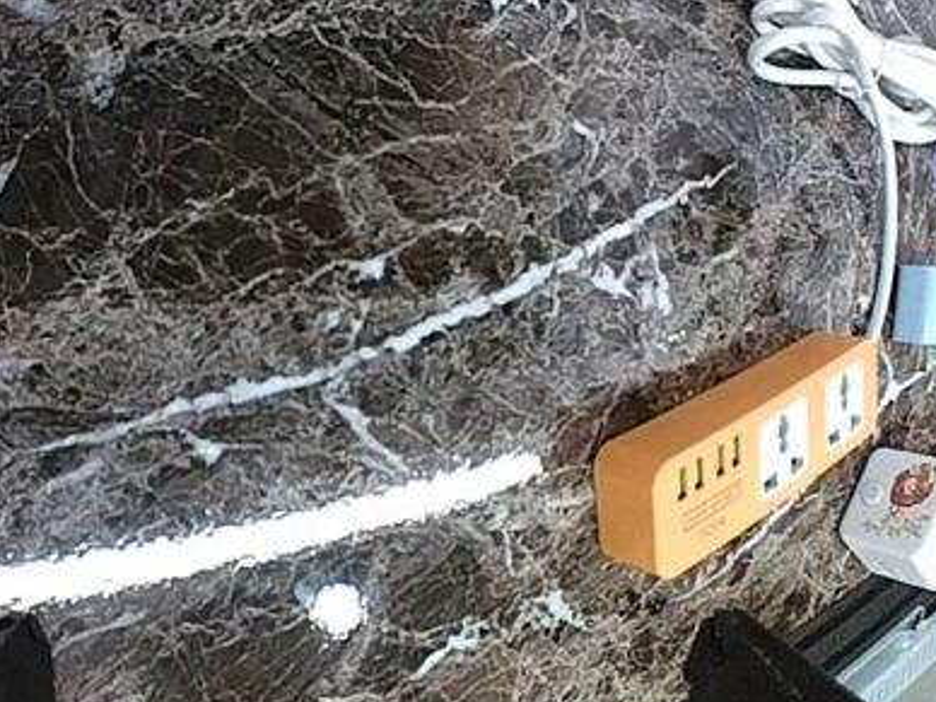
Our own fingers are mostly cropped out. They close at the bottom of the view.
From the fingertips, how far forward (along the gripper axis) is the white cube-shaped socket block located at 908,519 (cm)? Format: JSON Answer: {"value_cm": 18.9}
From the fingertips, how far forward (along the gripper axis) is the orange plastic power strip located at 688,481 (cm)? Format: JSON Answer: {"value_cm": 14.7}
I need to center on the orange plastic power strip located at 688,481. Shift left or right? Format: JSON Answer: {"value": "right"}
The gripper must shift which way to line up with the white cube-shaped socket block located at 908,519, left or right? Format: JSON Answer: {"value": "right"}
